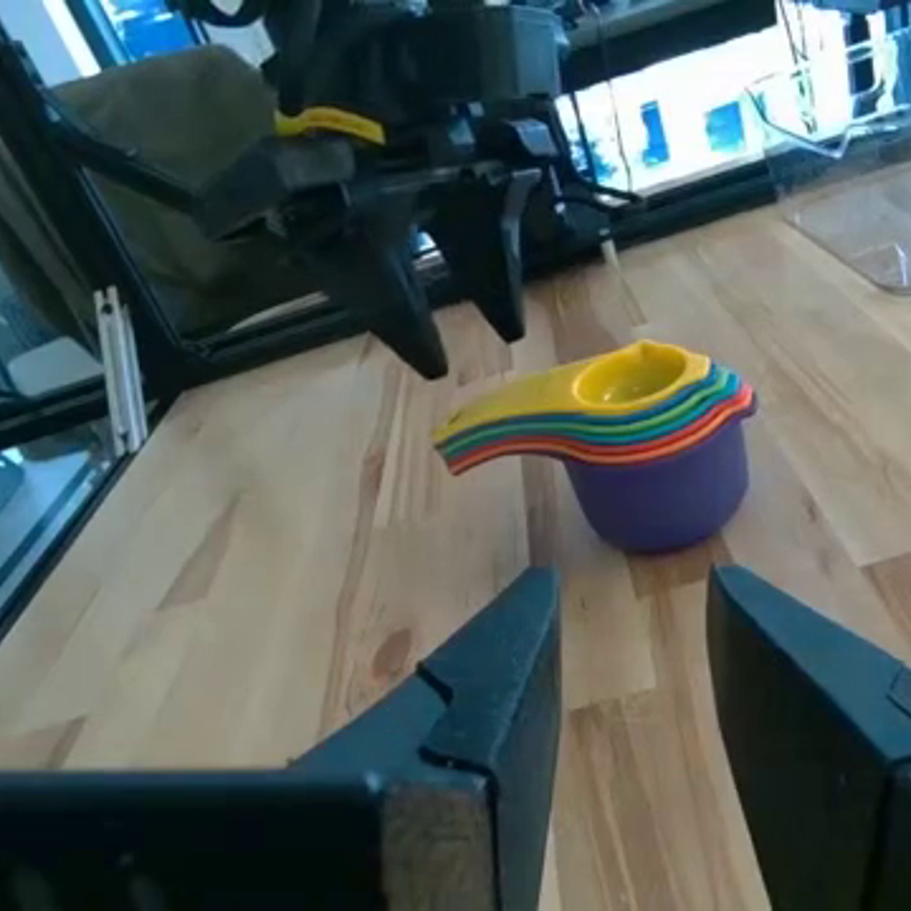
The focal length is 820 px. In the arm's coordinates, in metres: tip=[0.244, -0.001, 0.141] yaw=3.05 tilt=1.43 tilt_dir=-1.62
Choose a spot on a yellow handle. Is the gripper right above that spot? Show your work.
Yellow handle: pixel (613, 383)
Spot straight below the gripper: below the image
Error right in the image ≈ -0.012 m
Error up in the image ≈ 0.253 m
Image right, in the arm's axes = (cos(yaw), sin(yaw)) = (cos(3.05), sin(3.05)) = (-0.996, 0.091)
Image up, in the arm's axes = (-sin(yaw), cos(yaw)) = (-0.091, -0.996)
Move = error right × image right + error up × image up = -0.012 × (-0.996, 0.091) + 0.253 × (-0.091, -0.996) = (-0.011, -0.253) m
Target = tip + move = (0.244, -0.001) + (-0.011, -0.253) = (0.233, -0.254) m
Length of the move = √((-0.011)² + (-0.253)²) = 0.253 m
Lined up (within 0.02 m)? 0.253 ≥ 0.02, so no
